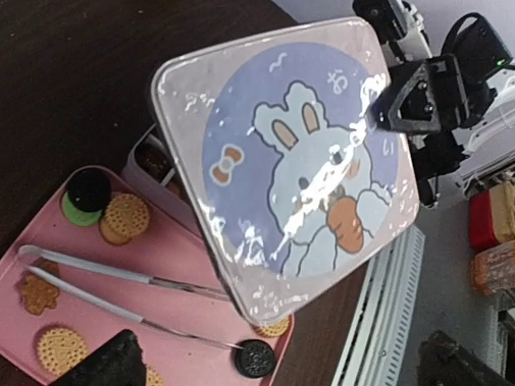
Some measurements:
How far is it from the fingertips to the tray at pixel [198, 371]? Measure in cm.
27.8 centimeters away.
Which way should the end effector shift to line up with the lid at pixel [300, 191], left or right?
Right, that's it.
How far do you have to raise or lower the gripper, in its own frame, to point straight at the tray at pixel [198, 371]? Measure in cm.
The up/down offset of the tray at pixel [198, 371] from the tool axis, in the gripper's frame, is 22.5 centimeters down.
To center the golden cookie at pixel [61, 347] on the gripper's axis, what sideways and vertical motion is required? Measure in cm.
Go 19.7 centimeters to the left and 15.2 centimeters down.
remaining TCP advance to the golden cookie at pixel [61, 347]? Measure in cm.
Close to 9.2 centimeters.
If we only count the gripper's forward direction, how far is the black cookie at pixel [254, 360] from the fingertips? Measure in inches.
6.5 inches forward.
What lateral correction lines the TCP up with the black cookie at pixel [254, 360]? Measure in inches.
1.1 inches to the left, more or less.
